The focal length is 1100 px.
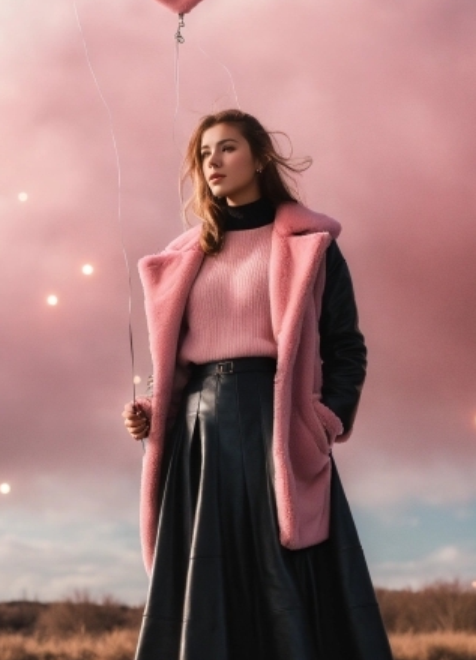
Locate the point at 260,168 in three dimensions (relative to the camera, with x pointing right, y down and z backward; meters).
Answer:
(0.06, -0.42, -2.84)

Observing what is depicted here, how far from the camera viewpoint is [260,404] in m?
2.61

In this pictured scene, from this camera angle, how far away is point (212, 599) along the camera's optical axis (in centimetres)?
251

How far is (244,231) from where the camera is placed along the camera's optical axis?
2.81 metres

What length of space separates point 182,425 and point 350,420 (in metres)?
0.41

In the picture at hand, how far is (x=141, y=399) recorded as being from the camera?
273cm

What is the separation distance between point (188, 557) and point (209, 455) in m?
0.25

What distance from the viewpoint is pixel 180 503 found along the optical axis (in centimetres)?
267

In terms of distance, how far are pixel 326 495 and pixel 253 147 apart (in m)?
0.90

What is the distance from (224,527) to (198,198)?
857 mm

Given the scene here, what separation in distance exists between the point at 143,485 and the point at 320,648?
0.57m

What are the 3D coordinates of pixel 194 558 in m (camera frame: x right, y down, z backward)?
(-0.10, 0.52, -2.54)

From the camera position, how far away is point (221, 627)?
249 centimetres

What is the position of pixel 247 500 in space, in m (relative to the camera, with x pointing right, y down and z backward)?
(0.02, 0.40, -2.58)

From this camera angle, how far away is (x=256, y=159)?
9.28 feet

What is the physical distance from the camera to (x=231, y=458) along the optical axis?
2597mm

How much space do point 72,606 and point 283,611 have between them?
562cm

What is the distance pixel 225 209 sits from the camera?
285 cm
